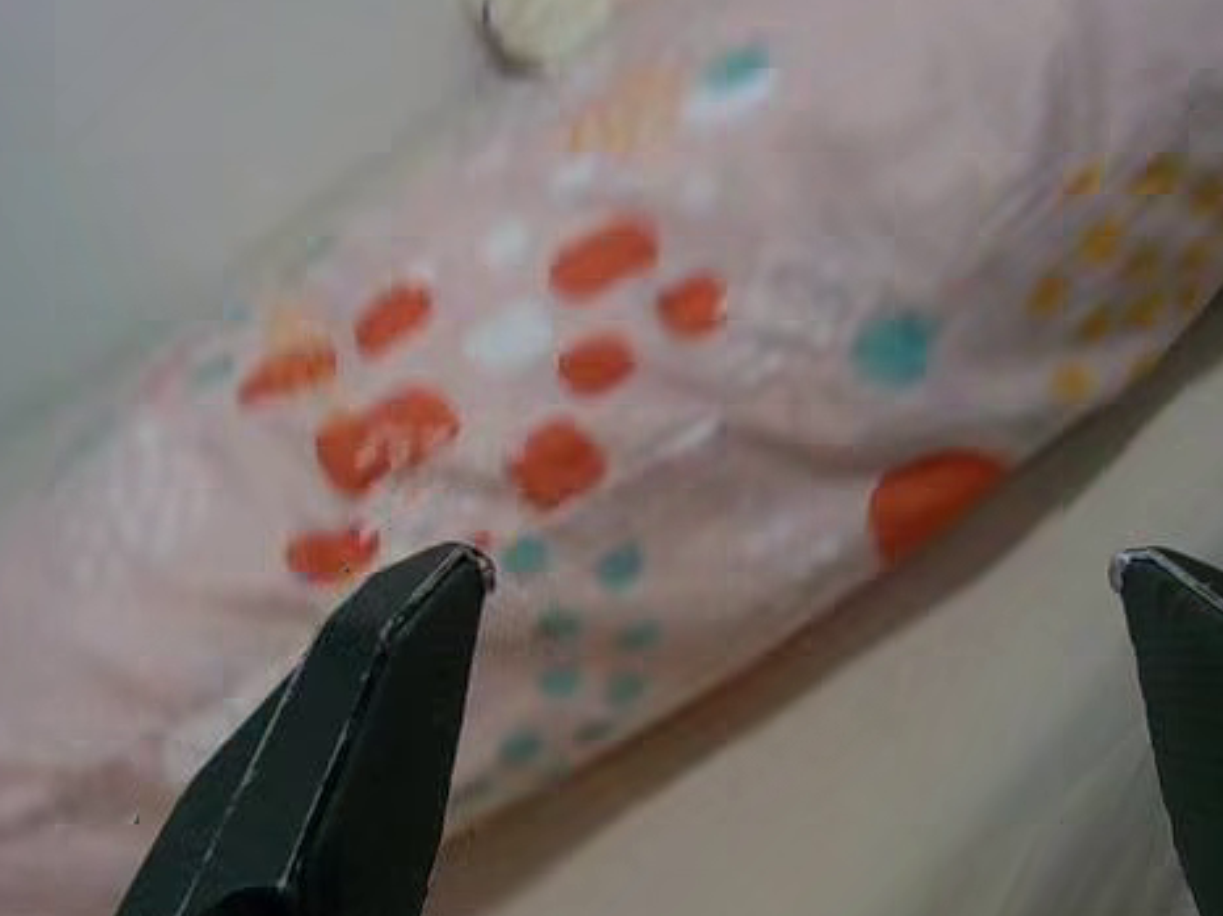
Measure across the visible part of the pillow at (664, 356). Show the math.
Actual size ≈ 22.2 cm
Endpoints: (496, 133), (844, 594)
Size in pixels = √((844 − 496)² + (594 − 133)²) = 578 px
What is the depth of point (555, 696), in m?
0.350
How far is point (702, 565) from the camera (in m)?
0.353
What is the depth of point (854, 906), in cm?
34.8
